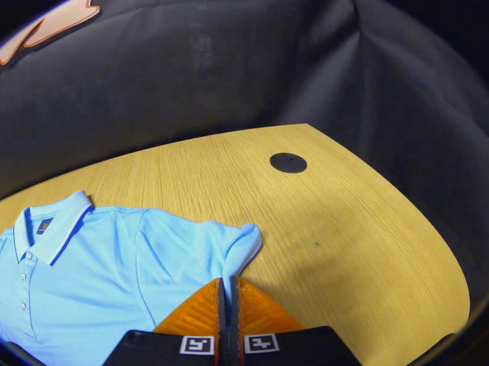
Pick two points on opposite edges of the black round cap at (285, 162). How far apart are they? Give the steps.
Real size ≈ 5.6 cm
Endpoints: (269, 159), (307, 166)
Apparent size = √((307 − 269)² + (166 − 159)²) = 39 px
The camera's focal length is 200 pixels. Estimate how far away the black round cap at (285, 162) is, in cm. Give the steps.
Distance = focal length × real size ÷ apparent size = 200 × 5.6 ÷ 39 = 28.7 cm
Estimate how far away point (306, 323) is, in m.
0.11
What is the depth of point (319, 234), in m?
0.17
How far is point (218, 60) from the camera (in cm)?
25.6
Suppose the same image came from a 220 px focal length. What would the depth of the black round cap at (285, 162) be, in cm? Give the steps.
Distance = focal length × real size ÷ apparent size = 220 × 5.6 ÷ 39 = 31.6 cm
